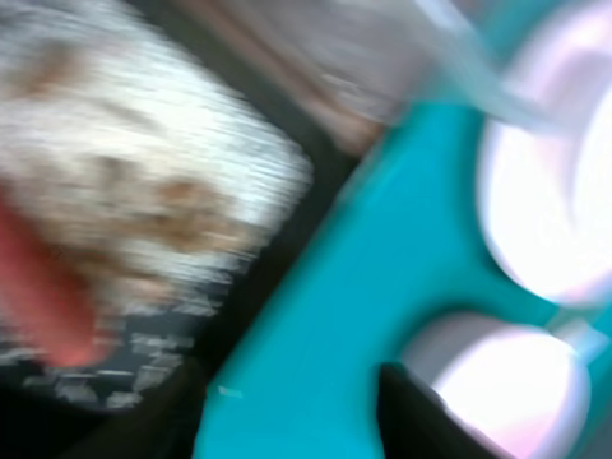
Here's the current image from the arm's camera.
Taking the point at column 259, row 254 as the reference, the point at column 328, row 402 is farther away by 45 mm.
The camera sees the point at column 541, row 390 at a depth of 278 mm.
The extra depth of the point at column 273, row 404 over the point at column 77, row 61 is 83 mm.
